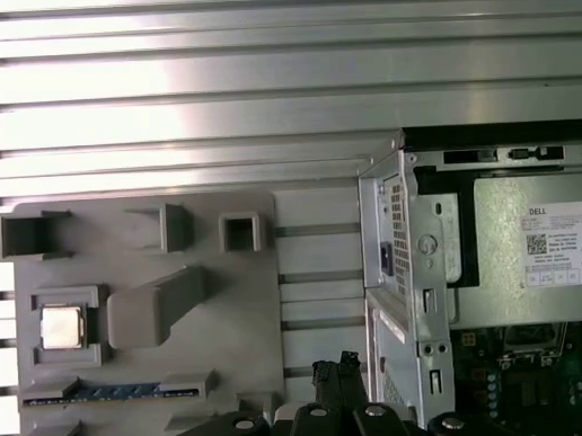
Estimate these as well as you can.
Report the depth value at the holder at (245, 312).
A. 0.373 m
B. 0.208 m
A
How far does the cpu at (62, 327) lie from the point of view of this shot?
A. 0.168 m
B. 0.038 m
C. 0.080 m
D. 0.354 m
D
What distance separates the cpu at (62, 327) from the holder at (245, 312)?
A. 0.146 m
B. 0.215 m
A
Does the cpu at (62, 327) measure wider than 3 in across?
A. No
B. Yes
A
